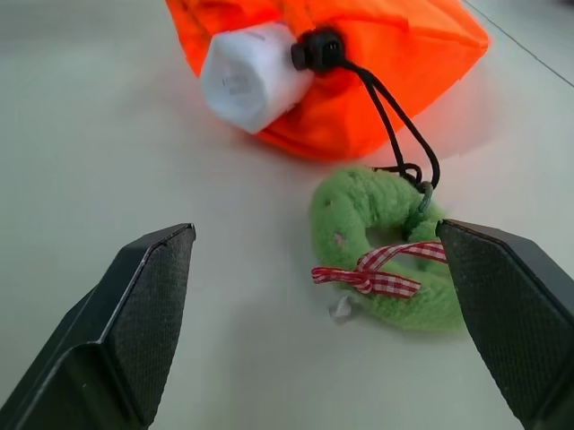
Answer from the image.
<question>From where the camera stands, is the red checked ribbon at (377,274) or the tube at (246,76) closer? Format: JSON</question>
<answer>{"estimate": "red checked ribbon"}</answer>
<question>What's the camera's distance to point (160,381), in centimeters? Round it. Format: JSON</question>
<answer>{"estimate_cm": 7}</answer>
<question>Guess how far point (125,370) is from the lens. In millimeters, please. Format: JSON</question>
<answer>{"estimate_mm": 61}</answer>
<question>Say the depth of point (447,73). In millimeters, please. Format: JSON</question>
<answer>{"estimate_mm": 181}</answer>
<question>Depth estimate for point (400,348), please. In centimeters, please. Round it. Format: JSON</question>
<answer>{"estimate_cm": 12}</answer>
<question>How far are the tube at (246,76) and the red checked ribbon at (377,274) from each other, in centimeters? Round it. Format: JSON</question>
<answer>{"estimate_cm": 9}</answer>
